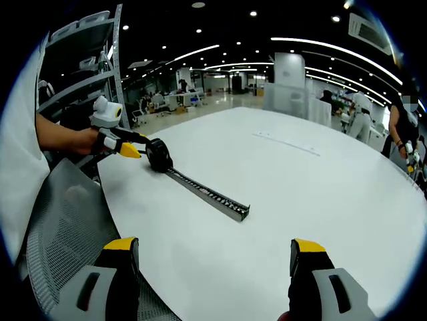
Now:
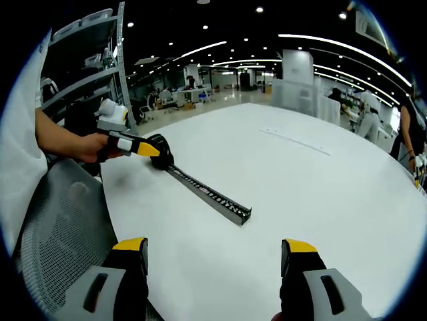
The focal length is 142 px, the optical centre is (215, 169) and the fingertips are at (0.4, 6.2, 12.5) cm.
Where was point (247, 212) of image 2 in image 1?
[245, 210]
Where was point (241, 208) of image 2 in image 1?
[240, 206]
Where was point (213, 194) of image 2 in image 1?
[213, 194]
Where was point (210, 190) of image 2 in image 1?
[210, 191]
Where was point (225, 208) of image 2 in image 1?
[225, 206]
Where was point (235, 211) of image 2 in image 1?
[235, 209]
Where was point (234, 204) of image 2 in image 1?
[233, 202]
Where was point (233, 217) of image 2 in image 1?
[232, 214]
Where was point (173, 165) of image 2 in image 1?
[173, 168]
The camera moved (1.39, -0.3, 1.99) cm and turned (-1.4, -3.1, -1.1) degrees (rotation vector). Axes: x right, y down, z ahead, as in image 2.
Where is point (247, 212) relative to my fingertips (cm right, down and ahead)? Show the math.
Same point in image 1: (245, 210)
Lens distortion: small
Without the rotation = (245, 210) rotated by (1.4, 3.1, 1.1) degrees = (252, 207)
Disparity in x = 252 - 247 = 5 px, too small to triangulate
Depth by eye: about 21.5 cm
Right of the camera: about 5.0 cm
Down from the camera: about 6.9 cm
From the fingertips = (right, down, depth) - fingertips = (5.0, 6.9, 21.5) - (0.4, 6.2, 12.5) = (4.6, 0.7, 9.0) cm
If I closed now, would that point be between the fingertips? no
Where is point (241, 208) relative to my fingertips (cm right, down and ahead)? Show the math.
Same point in image 1: (240, 206)
Lens distortion: small
Without the rotation = (240, 206) rotated by (1.4, 3.1, 1.1) degrees = (247, 203)
Disparity in x = 247 - 241 = 6 px, too small to triangulate
Depth by eye: about 22.4 cm
Right of the camera: about 4.2 cm
Down from the camera: about 6.3 cm
From the fingertips = (right, down, depth) - fingertips = (4.2, 6.3, 22.4) - (0.4, 6.2, 12.5) = (3.8, 0.1, 9.9) cm
If I closed now, would that point be between the fingertips? no
